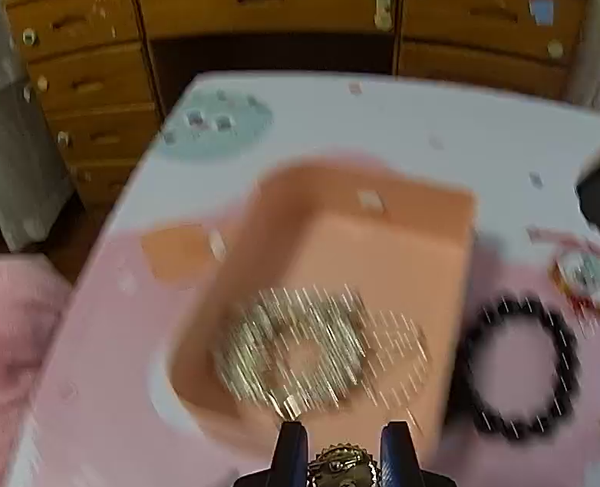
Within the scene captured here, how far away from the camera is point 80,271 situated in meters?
1.207

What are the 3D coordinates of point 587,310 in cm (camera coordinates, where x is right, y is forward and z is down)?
(18.8, 26.7, 3.9)

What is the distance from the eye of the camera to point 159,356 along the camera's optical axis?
266 millimetres

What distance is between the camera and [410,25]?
78.7cm

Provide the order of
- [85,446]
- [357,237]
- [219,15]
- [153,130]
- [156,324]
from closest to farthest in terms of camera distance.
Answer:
[85,446] < [156,324] < [357,237] < [219,15] < [153,130]

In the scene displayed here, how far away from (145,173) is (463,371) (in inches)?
11.65

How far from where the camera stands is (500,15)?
73.1cm

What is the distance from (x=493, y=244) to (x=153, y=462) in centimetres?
25.8

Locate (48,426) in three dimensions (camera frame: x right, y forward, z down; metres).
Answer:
(-0.153, 0.238, 0.102)

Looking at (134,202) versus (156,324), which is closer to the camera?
(156,324)

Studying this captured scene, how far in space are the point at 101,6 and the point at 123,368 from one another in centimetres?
85.4

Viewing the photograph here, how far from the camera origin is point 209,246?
12.72 inches

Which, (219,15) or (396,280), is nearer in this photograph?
(396,280)

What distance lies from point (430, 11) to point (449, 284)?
668mm

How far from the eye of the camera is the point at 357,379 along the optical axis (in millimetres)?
247

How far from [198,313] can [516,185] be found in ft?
0.879

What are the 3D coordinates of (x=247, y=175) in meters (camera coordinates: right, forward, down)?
(-0.042, 0.373, -0.055)

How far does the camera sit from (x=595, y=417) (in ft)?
0.714

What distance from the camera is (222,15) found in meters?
0.827

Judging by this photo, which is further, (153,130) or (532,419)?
(153,130)

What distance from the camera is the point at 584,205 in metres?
0.156

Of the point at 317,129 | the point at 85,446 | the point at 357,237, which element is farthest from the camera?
the point at 317,129

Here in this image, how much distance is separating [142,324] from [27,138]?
1.098 meters
